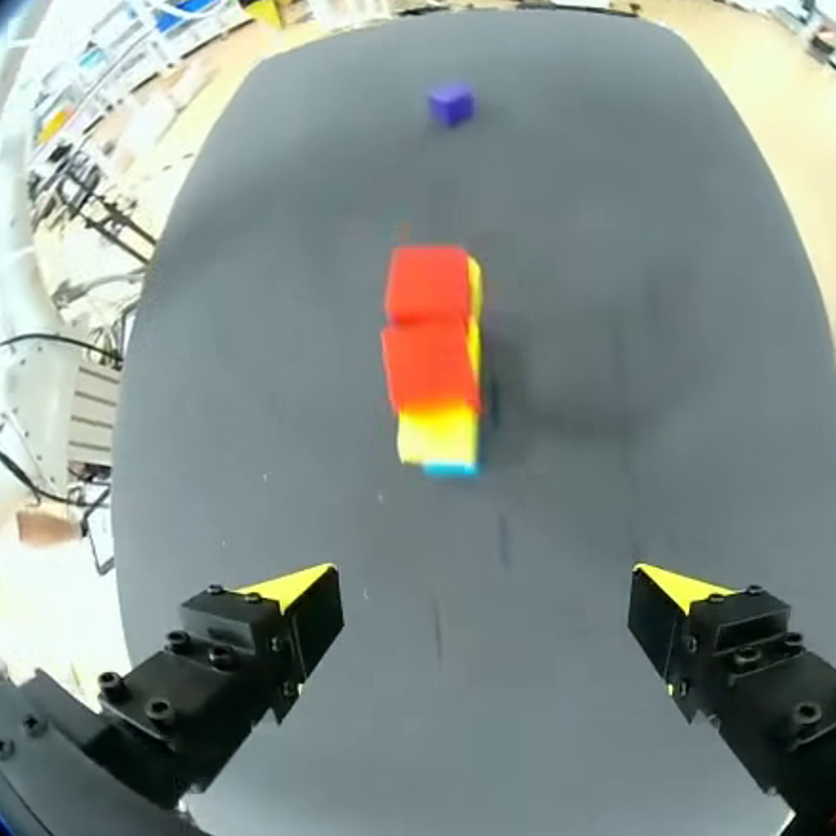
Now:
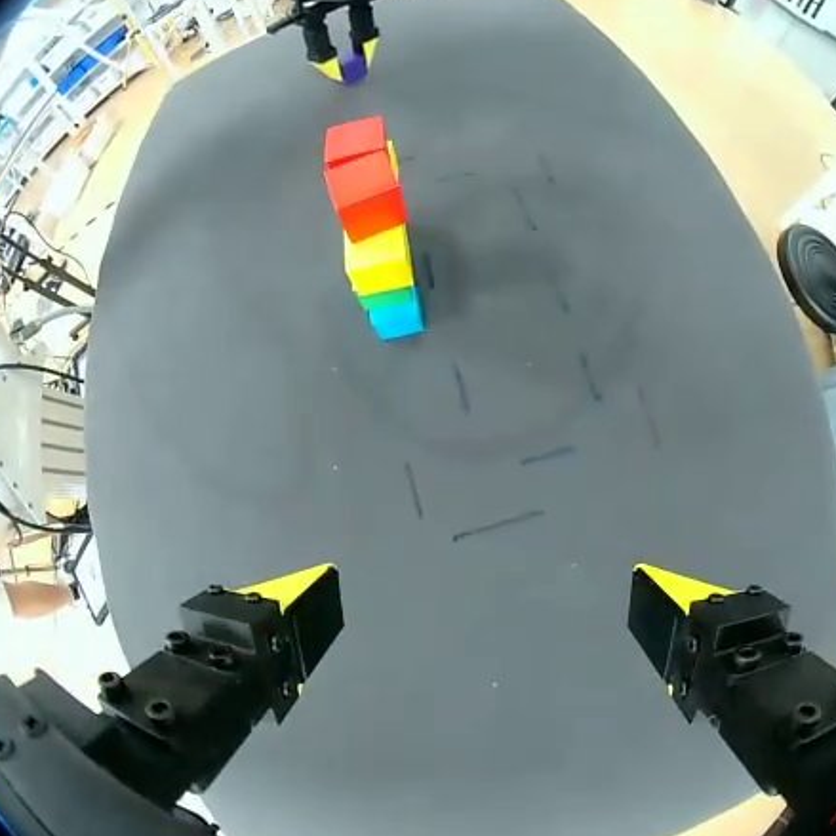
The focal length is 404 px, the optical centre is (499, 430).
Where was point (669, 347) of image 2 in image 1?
[727, 525]
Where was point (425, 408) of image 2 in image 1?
[470, 547]
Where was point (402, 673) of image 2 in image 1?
[397, 754]
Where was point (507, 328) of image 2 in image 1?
[572, 481]
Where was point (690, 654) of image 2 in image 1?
on the gripper
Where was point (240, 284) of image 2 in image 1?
[292, 344]
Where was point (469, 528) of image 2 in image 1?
[488, 663]
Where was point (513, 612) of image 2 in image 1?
[509, 733]
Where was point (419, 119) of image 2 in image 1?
[522, 178]
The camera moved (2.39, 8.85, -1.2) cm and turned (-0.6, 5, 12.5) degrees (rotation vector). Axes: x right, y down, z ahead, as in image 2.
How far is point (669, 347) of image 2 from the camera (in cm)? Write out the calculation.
Same point in image 1: (727, 525)
Lens distortion: too large to triangulate
Estimated depth ≈ 26.5 cm
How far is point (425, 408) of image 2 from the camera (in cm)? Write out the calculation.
Same point in image 1: (470, 547)
Lens distortion: small
Corrected for the turn = (470, 547) rotated by (0.6, -5, -12.5) degrees = (460, 551)
Disparity in y = 551 - 408 = 143 px
Pixels from centre = 551 - 430 = 121 px
Depth = (focal length * move down - pixels from centre * move ahead) / disparity = (404 * 8.85 - 121 * (-1.2)) / 143 = (3575.4 - (-145.2)) / 143 = 3720.6 / 143 = 26.0 cm
